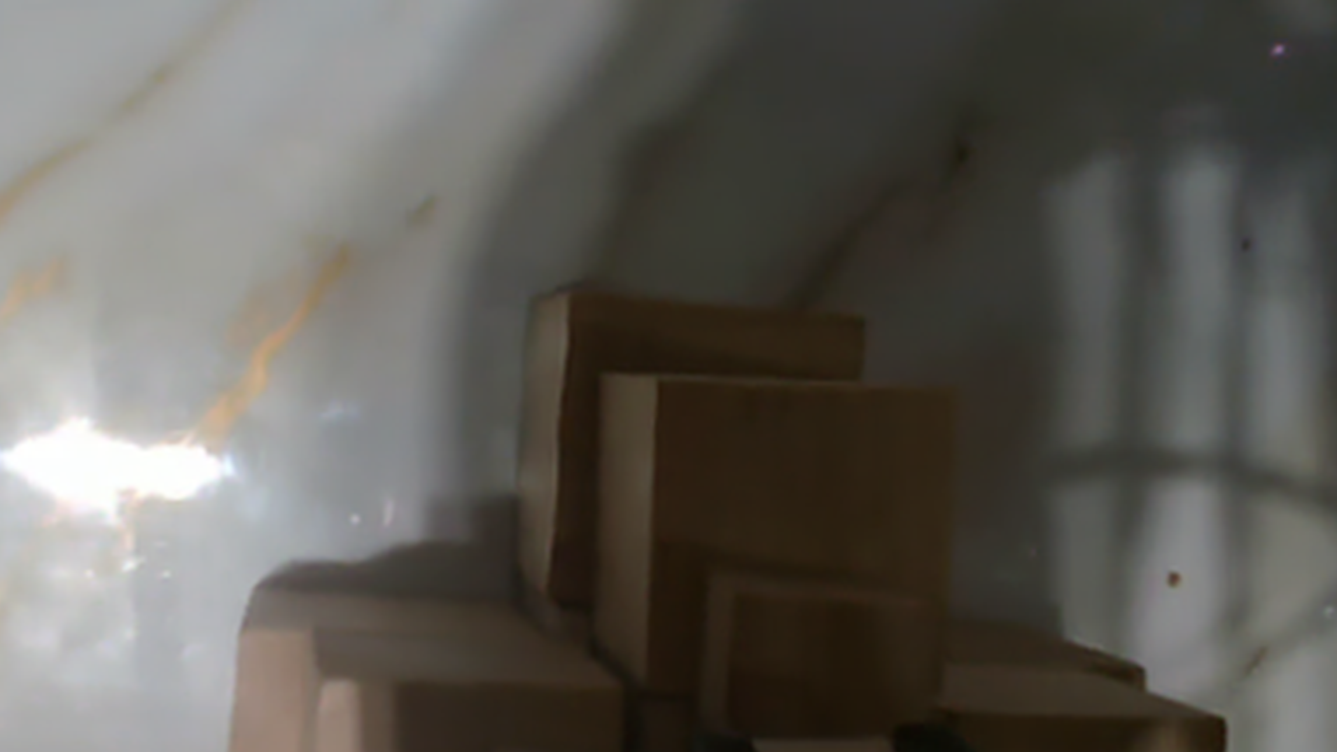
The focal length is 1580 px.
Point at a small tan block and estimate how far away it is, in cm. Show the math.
Pixel: (824, 652)
Edges: (706, 651), (940, 673)
Apparent span = √((940 − 706)² + (673 − 651)²) = 235 px
Actual span ≈ 3.6 cm
Distance from the camera = focal length × actual span / apparent span = 1580 × 3.6 / 235 = 24.2 cm
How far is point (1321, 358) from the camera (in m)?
0.381
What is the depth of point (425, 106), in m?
0.348
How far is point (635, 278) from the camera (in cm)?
35.6
